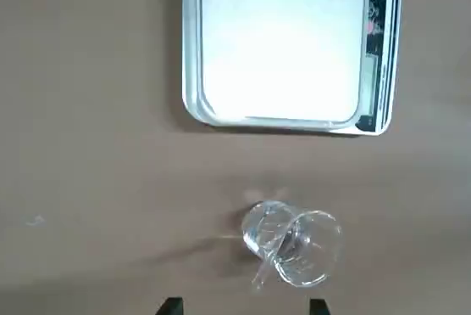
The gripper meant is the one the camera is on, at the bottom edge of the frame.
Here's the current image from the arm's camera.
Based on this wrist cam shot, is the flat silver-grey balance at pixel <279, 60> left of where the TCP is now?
No
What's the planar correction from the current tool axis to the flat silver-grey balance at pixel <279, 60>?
Go 1.8 centimeters to the right and 14.6 centimeters up.
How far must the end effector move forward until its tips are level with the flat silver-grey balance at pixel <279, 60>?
I'd say 11.0 centimeters.
